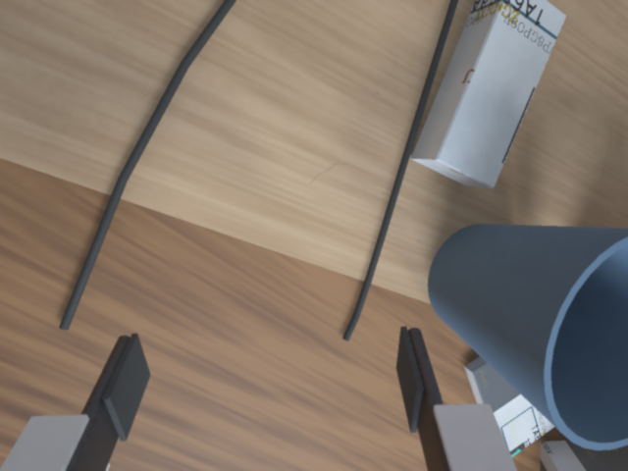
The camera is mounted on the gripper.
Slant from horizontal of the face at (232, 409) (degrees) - 0°
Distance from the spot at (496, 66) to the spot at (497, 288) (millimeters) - 100 mm
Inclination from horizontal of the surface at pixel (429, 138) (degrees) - 90°
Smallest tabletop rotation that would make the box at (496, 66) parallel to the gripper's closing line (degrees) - 65°
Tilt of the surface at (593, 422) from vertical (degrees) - 9°
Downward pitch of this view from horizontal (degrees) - 68°
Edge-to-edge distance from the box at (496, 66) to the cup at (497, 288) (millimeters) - 19 mm
